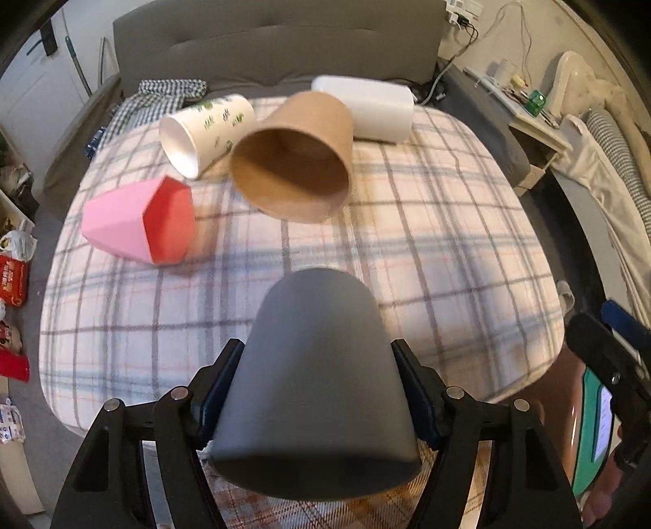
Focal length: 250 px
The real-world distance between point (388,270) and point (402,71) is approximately 869 millimeters.
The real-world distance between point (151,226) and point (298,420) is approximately 144 millimeters.
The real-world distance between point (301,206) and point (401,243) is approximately 88 millimeters.
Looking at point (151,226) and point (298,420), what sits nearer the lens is point (298,420).
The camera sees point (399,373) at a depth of 91 millimeters.
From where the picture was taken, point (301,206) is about 201 millimeters away.
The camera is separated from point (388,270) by 187 millimeters.
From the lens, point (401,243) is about 197 millimeters away.
